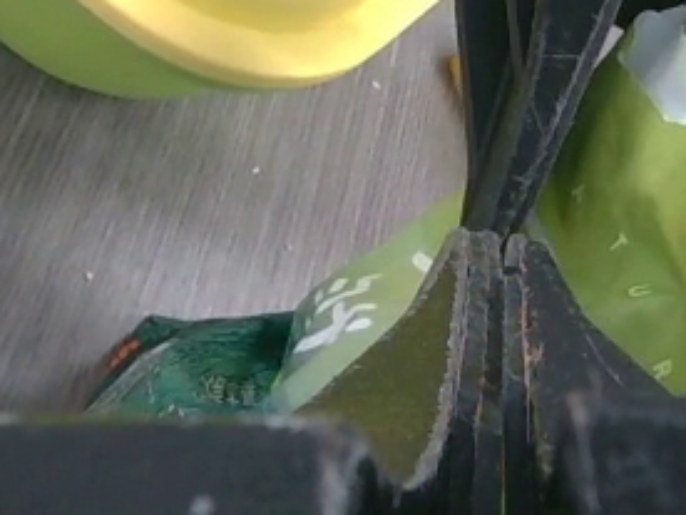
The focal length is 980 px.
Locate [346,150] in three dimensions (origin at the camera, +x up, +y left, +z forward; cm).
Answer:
(4.1, -0.2, 37.7)

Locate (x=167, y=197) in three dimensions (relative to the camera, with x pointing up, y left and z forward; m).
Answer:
(0.020, 0.055, 0.326)

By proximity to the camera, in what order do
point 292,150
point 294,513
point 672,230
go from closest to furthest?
point 294,513
point 672,230
point 292,150

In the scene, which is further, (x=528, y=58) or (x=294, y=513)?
(x=528, y=58)

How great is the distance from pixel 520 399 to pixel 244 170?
0.270 m

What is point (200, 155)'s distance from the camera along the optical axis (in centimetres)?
33.8

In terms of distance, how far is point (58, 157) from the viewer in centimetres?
30.8

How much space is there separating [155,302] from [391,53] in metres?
0.152

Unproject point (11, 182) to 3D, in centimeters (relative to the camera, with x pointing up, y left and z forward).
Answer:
(2.2, 9.3, 29.8)

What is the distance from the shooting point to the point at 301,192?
0.359 metres

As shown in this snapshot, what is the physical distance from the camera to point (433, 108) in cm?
41.2

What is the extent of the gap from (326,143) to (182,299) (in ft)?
0.285

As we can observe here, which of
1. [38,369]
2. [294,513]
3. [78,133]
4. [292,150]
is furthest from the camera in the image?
[292,150]

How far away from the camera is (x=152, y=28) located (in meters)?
0.232

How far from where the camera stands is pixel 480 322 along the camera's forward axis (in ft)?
0.345

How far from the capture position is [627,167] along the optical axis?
0.152m

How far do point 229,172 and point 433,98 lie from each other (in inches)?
4.36

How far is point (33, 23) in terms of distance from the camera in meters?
0.269

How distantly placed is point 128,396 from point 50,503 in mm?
253

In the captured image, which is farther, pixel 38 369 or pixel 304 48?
pixel 38 369

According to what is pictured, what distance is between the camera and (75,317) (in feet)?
0.984

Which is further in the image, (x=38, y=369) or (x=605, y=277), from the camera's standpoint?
(x=38, y=369)

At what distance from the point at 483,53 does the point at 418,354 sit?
0.104 m
